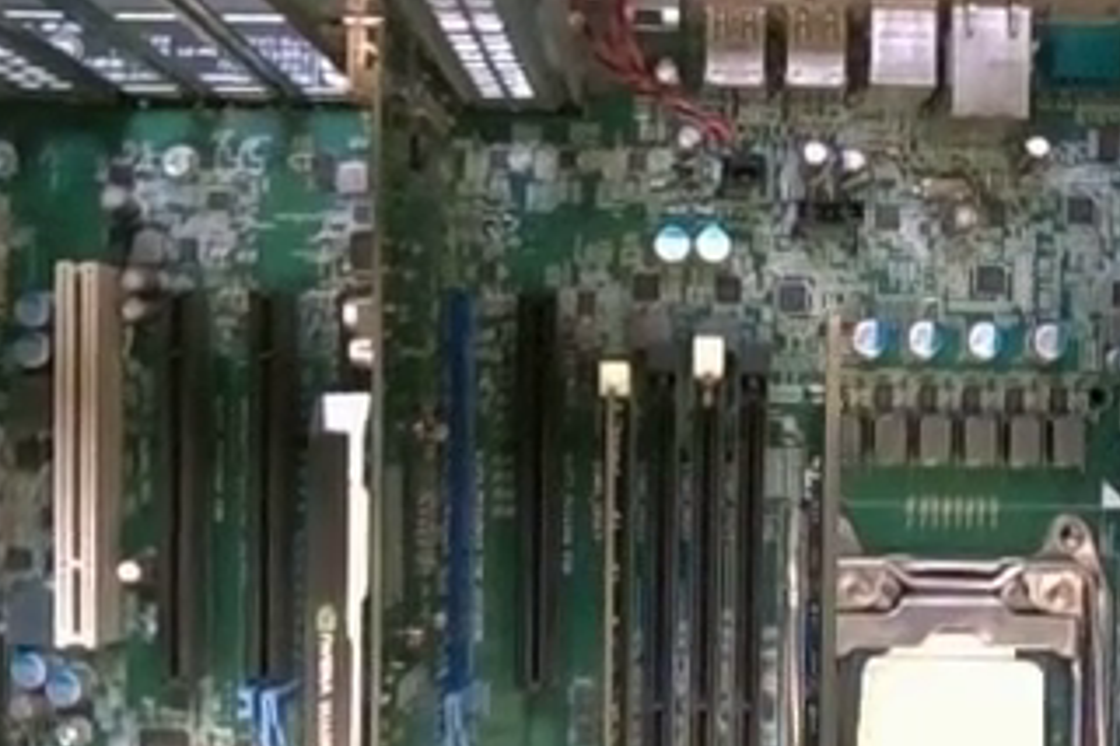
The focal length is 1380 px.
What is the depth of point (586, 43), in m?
0.301
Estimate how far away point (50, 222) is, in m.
0.316
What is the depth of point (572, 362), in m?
0.320
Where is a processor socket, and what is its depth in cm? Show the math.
Position in the image: (974, 660)
Edge pixels: (855, 733), (1107, 733)
Size in the image = 1107 − 855 = 252 px
Physical size ≈ 5.9 cm
Distance = focal length × physical size ÷ size in the image = 1380 × 5.9 ÷ 252 = 32.3 cm
